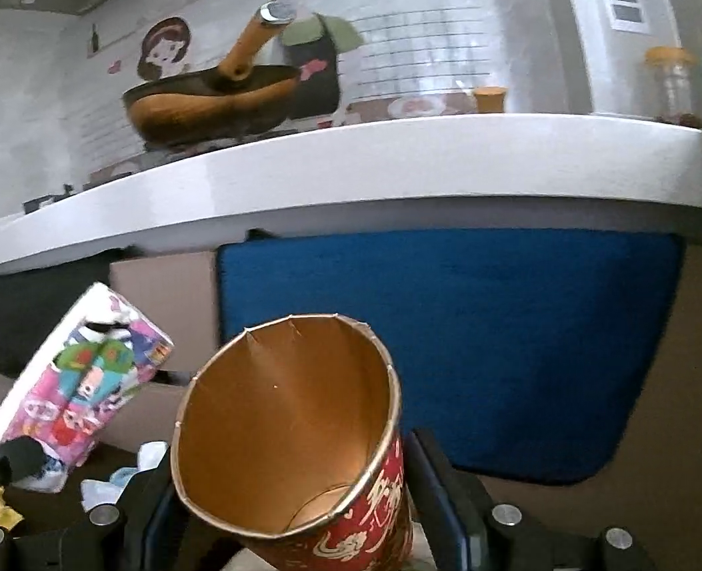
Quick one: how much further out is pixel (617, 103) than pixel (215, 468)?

about 394 mm

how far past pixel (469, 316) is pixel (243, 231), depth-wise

about 57 mm

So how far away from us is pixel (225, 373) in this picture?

about 119 mm

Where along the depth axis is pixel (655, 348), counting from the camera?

about 249 mm

